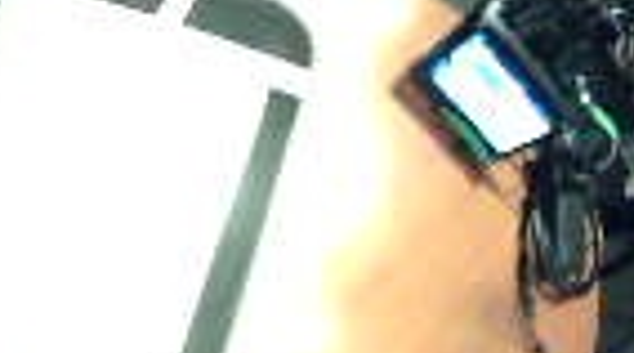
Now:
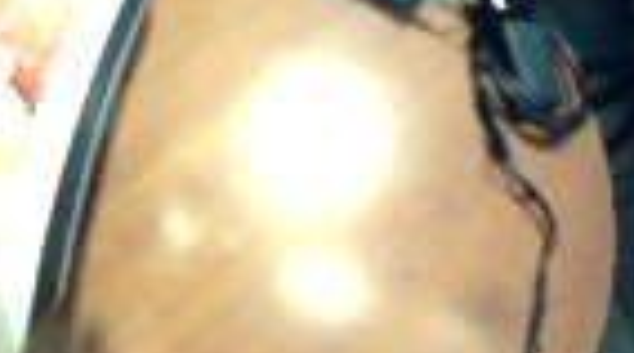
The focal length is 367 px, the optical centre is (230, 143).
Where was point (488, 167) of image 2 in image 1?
[513, 327]
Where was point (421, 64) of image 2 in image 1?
[483, 225]
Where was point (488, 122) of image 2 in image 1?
[522, 286]
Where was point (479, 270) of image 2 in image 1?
out of view
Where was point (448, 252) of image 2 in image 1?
out of view
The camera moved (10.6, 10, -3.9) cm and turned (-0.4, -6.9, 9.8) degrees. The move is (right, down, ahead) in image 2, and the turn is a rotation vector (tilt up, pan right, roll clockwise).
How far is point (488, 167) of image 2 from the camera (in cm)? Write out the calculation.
Same point in image 1: (513, 327)
Lens distortion: too large to triangulate
Depth ≈ 25.3 cm
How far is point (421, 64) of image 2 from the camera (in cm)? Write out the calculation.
Same point in image 1: (483, 225)
Lens distortion: too large to triangulate
Depth ≈ 27.9 cm
